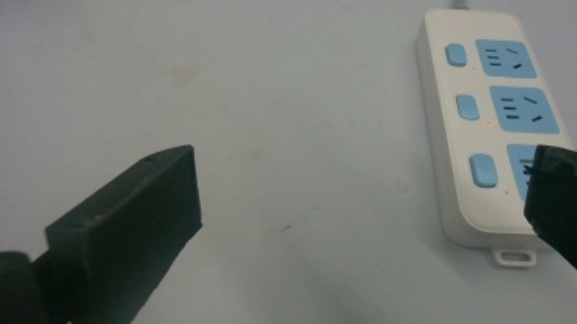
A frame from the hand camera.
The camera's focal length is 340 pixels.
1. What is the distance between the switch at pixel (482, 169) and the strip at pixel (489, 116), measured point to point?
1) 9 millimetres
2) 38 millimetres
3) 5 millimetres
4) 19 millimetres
2
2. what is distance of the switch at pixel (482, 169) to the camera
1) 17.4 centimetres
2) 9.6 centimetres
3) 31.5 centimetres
1
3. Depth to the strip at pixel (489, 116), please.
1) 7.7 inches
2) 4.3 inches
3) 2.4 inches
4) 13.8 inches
1
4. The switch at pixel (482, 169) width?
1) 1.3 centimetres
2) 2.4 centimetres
1
